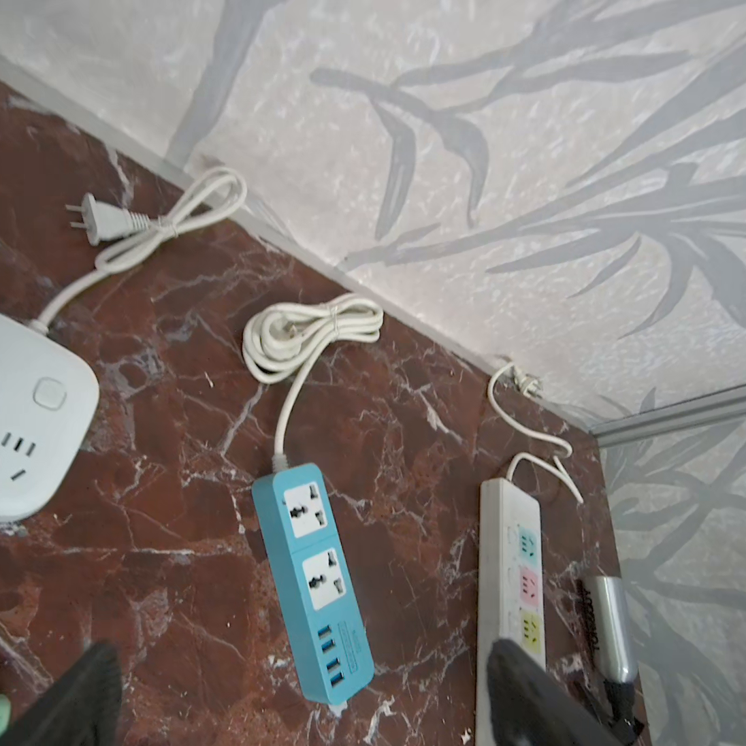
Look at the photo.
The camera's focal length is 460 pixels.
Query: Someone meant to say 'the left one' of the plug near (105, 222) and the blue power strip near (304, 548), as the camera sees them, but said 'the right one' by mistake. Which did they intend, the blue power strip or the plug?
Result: the plug
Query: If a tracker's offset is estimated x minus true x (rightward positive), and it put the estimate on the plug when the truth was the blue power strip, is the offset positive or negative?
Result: negative
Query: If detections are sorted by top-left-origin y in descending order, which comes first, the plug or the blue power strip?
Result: the blue power strip
